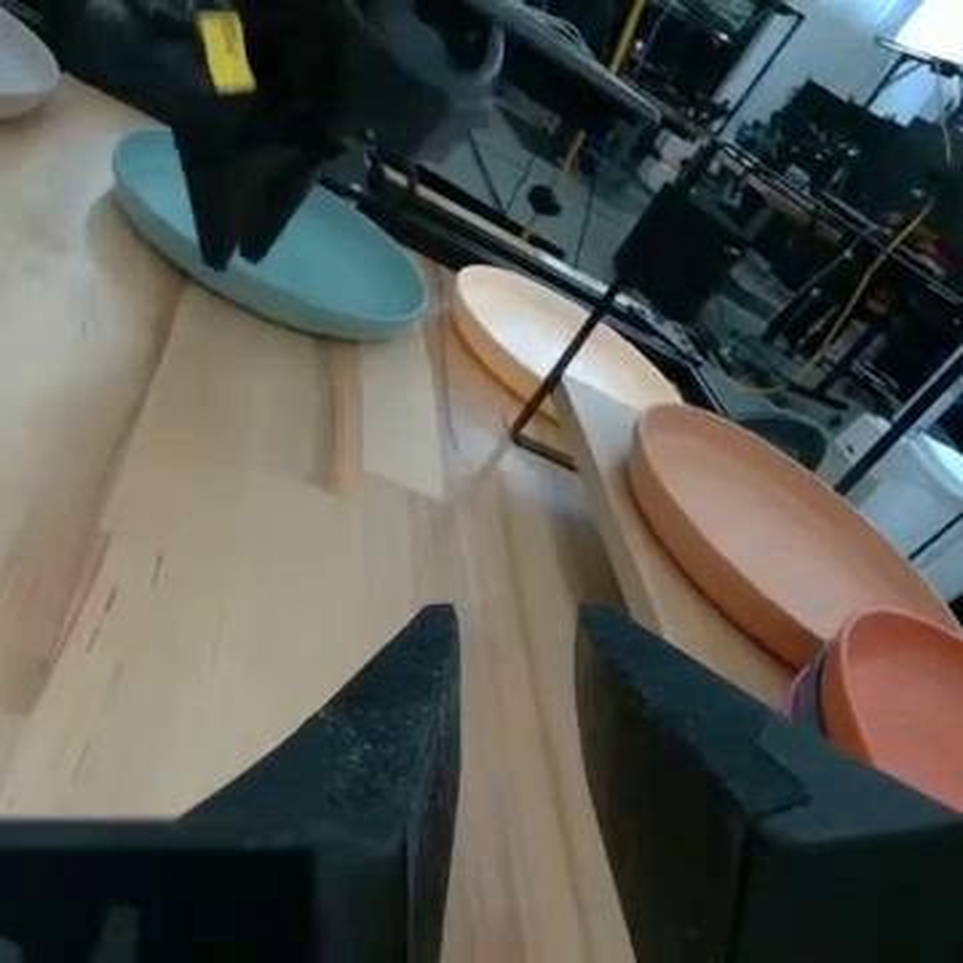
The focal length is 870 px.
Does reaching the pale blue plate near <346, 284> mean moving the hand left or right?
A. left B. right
A
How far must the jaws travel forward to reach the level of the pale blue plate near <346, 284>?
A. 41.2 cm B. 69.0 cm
A
